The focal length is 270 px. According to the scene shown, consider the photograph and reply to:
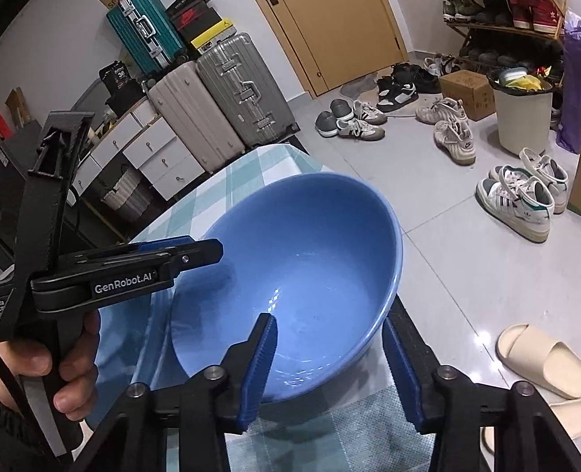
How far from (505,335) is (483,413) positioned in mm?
679

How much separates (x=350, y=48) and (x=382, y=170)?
1.691m

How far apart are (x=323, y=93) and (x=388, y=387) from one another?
2.538 meters

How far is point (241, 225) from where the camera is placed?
24.5 cm

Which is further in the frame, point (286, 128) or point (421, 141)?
point (286, 128)

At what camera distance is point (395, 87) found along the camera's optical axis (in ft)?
4.924

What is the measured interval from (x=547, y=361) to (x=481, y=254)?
404 millimetres

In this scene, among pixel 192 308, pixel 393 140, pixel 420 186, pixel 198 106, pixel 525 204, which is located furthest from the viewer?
pixel 198 106

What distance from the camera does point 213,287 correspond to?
225 mm

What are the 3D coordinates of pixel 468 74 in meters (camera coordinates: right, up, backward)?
(0.931, 0.921, -1.053)

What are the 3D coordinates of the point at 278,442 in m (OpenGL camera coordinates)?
(-0.017, -0.181, -0.189)

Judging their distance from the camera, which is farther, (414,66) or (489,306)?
(414,66)

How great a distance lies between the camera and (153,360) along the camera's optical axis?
0.587 ft

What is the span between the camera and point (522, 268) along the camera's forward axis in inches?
22.67

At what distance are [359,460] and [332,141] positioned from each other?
5.181 ft

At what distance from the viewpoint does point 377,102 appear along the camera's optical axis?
5.172 feet

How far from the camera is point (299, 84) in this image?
2.179 metres

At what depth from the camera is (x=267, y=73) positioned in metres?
1.549

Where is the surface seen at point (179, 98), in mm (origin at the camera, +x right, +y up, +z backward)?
(-756, 901, -1520)

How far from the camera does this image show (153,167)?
181.0 cm

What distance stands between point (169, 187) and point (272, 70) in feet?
4.249

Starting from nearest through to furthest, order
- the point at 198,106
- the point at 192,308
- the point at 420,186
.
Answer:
the point at 192,308 → the point at 420,186 → the point at 198,106

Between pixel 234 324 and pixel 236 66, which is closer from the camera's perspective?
pixel 234 324
